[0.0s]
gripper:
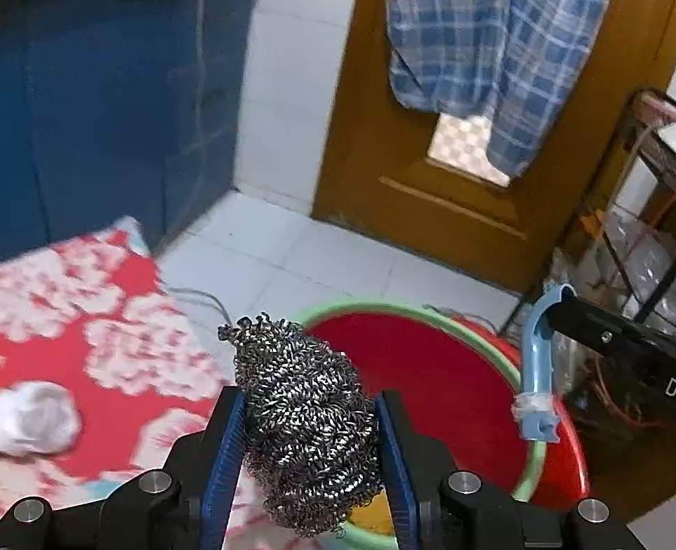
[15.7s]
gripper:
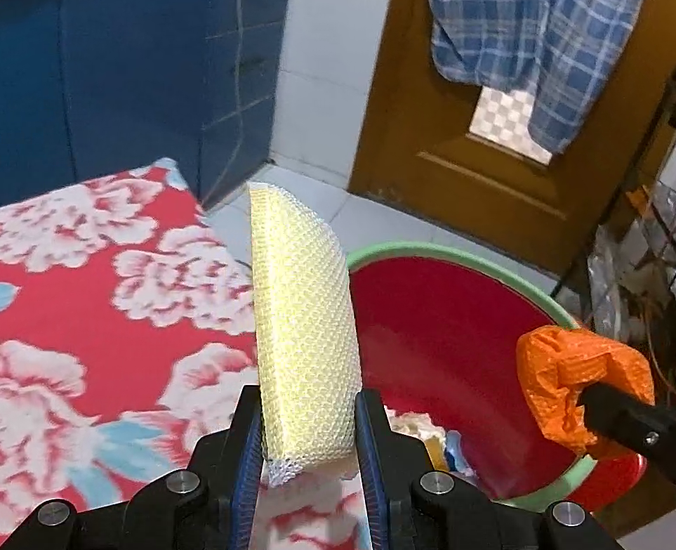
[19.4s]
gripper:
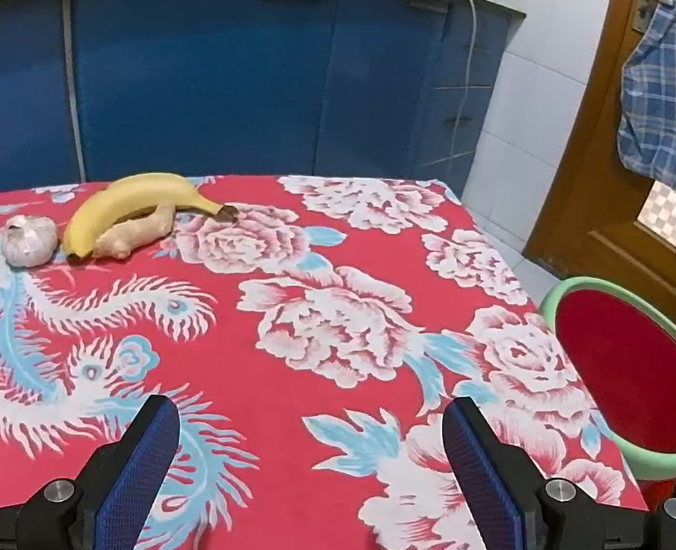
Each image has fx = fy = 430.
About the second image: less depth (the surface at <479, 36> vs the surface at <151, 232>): The surface at <151, 232>.
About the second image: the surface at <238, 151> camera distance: 122.0 centimeters.
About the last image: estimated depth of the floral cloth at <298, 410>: 25.3 centimeters.
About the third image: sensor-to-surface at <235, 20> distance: 56.8 centimeters.
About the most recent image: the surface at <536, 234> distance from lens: 138.0 centimeters.
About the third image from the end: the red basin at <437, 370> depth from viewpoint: 44.6 centimeters.
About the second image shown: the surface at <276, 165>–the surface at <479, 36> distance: 80.0 centimeters.
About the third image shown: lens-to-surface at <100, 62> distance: 46.2 centimeters.
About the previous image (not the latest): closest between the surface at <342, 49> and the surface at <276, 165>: The surface at <342, 49>.
